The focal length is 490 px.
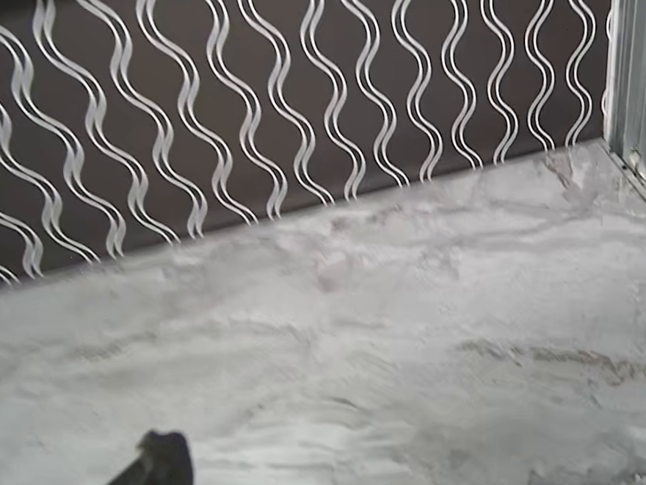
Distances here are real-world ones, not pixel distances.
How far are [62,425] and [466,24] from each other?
0.422 metres

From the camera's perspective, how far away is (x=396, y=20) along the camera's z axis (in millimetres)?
415

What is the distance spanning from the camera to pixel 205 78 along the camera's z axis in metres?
0.461

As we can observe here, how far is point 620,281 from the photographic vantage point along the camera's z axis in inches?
12.92

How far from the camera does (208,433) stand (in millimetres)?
367

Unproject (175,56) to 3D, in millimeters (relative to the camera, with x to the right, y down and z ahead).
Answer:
(-120, -151, 451)

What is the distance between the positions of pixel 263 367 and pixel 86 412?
12.5 cm

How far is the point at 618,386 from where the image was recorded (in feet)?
0.924

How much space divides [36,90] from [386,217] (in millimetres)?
312

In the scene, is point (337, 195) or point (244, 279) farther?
point (337, 195)

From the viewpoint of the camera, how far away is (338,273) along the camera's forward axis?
0.430 metres

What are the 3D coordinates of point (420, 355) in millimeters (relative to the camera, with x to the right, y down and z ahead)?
(70, 73, 349)

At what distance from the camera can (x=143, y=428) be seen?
0.389 m

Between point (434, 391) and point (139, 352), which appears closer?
point (434, 391)

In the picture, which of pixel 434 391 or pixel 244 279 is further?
pixel 244 279

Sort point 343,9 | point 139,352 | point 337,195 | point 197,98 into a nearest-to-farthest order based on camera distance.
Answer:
point 343,9
point 139,352
point 197,98
point 337,195

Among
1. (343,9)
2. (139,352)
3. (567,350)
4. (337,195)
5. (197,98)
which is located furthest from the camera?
(337,195)

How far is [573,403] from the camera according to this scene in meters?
0.286

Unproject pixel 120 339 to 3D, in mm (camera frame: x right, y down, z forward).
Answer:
(-152, 68, 458)

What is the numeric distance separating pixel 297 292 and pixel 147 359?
118 millimetres

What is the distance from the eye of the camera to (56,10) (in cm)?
43.4

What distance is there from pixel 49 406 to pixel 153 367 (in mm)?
73

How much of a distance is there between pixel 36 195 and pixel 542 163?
19.06 inches
